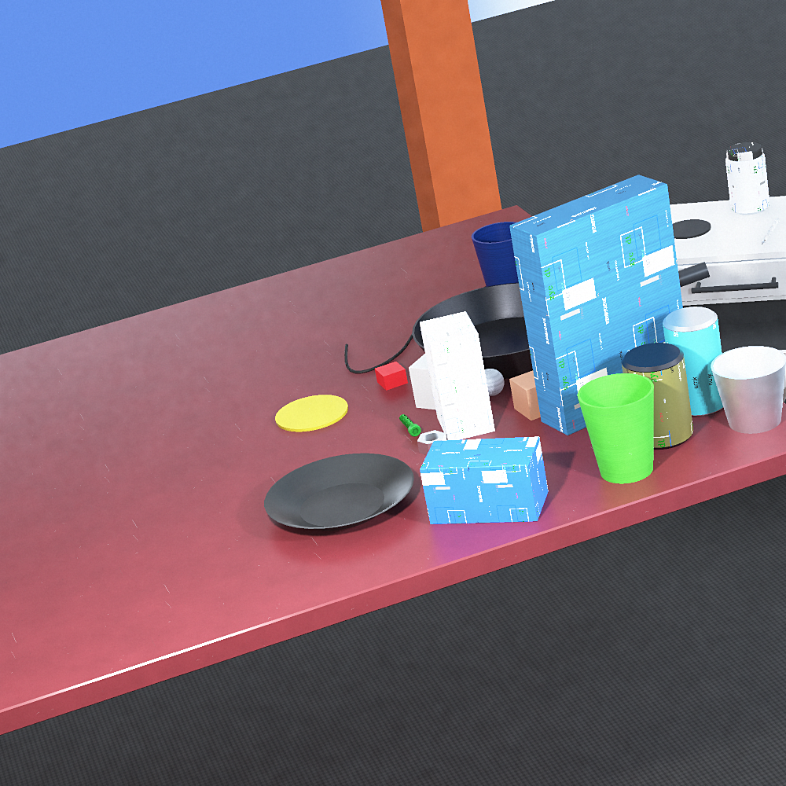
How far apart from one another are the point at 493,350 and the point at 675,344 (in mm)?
370

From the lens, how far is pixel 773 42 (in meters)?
6.307

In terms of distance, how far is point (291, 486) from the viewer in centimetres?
246.4

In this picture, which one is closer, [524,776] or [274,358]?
[274,358]

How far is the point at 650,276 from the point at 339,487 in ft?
1.512

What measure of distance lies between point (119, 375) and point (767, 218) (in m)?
1.500

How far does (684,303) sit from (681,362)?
57.12 inches

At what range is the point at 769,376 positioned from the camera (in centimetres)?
236.8

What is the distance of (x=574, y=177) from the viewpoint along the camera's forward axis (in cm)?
552.8

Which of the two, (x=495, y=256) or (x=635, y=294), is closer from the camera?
(x=635, y=294)

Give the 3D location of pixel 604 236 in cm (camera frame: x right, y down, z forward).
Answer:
(25.3, -18.7, 242.9)

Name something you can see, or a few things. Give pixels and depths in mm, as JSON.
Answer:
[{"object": "ball", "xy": [494, 381], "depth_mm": 2607}]

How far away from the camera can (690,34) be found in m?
6.538

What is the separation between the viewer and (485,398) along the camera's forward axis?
2.515 meters

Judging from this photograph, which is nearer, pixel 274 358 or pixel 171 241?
pixel 274 358

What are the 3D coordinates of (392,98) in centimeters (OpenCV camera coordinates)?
(-0.1, -94.2, 647.9)

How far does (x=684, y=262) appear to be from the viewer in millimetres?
3772

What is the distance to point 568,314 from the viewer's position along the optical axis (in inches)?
95.87
